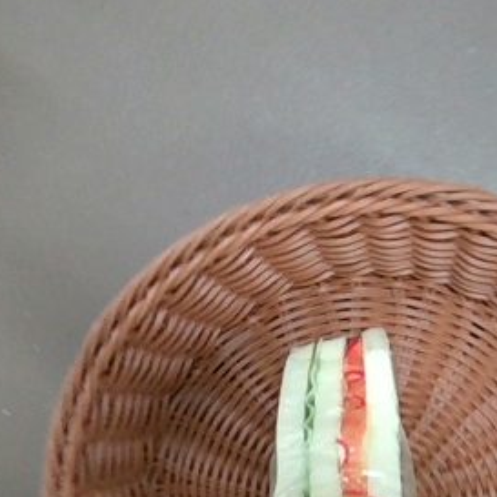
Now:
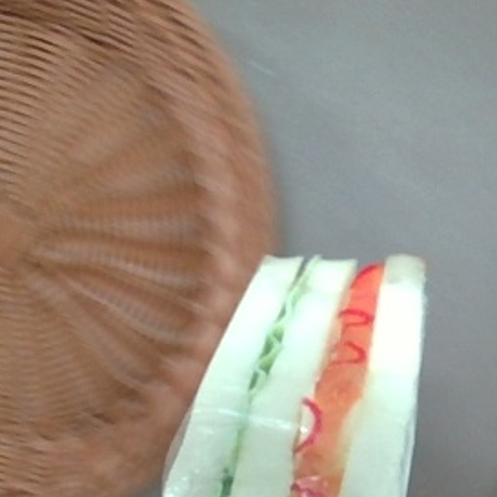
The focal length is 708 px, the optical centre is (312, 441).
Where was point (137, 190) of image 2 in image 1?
out of view
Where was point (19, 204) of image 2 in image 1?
hidden
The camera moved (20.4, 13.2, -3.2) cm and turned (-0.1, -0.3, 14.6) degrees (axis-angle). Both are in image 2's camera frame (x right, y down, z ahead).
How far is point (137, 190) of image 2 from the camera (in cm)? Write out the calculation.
Same point in image 1: out of view, so can't triangulate
Depth by eye ≈ 36.9 cm
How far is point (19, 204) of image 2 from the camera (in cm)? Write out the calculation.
Same point in image 1: hidden, so can't triangulate
Depth by eye ≈ 37.6 cm
